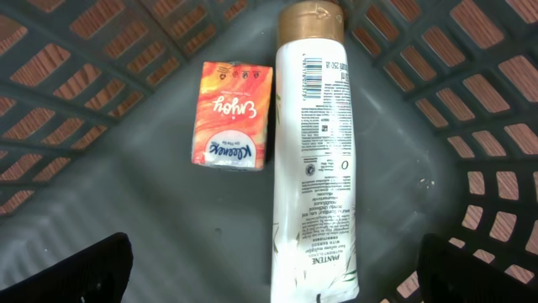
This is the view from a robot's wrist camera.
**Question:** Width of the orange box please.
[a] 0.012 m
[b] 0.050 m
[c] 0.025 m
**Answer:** b

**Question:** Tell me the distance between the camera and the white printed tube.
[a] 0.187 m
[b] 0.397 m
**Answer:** a

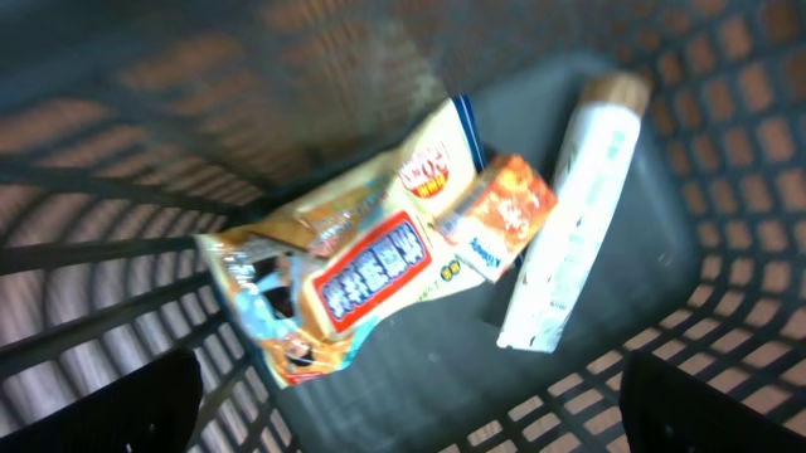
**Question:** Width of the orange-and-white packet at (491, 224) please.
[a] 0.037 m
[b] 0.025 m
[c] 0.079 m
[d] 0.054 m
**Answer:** d

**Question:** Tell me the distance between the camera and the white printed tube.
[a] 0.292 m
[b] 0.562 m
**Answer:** a

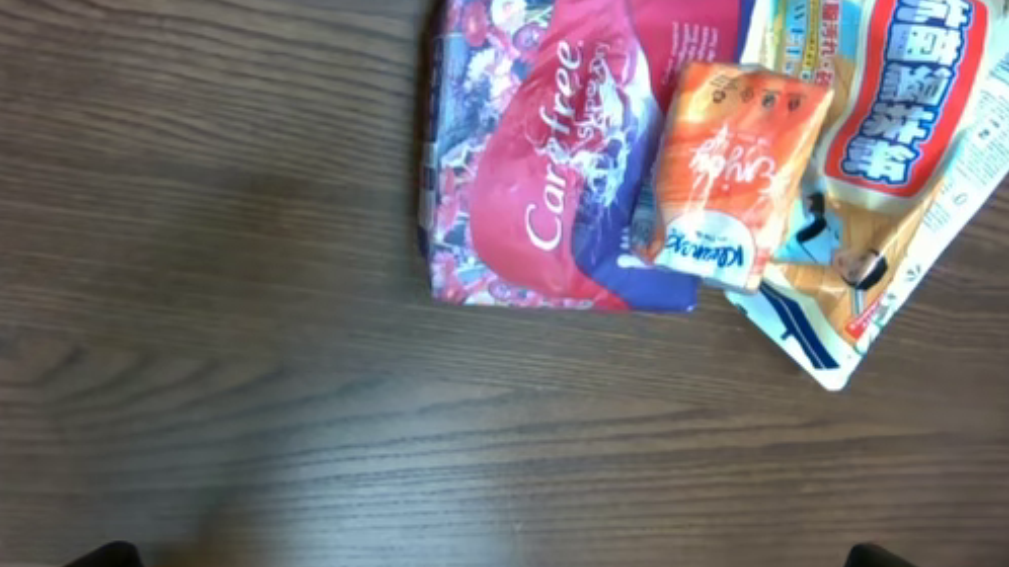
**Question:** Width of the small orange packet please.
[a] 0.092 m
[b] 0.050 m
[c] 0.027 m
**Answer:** b

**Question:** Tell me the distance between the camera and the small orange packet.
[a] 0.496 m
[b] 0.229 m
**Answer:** b

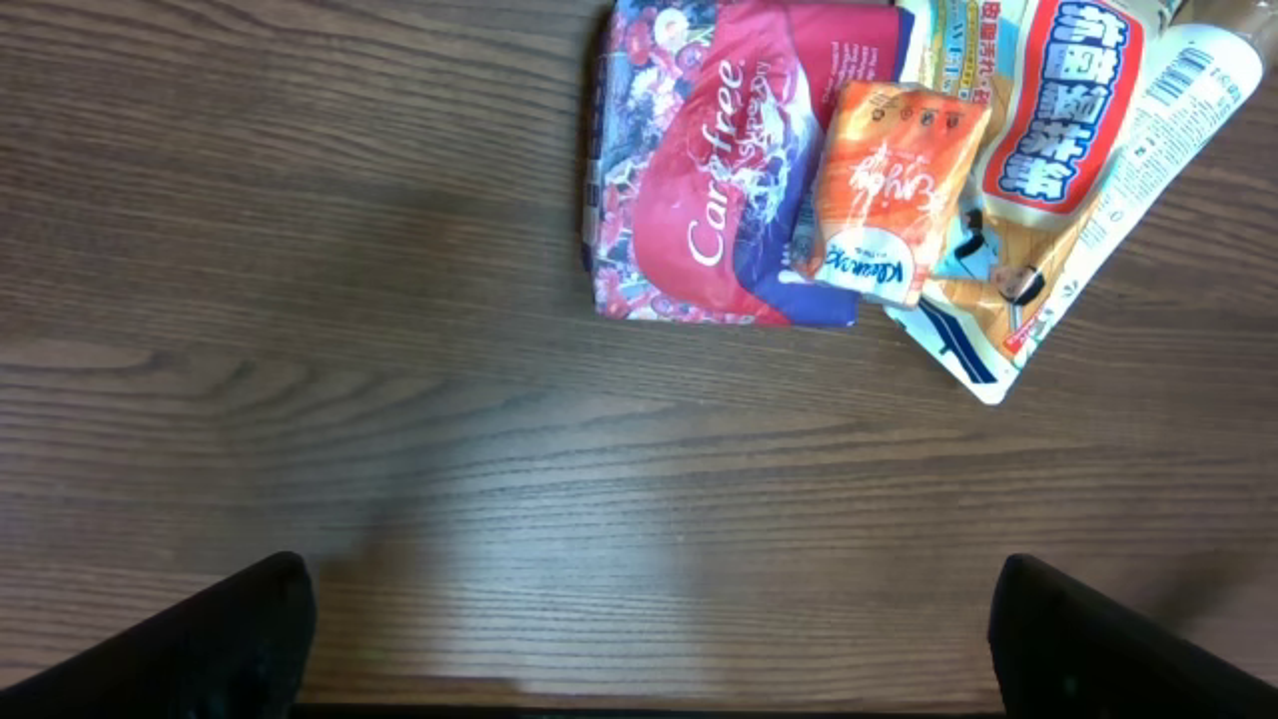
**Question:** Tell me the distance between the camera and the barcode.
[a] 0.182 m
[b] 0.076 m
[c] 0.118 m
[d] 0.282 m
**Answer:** d

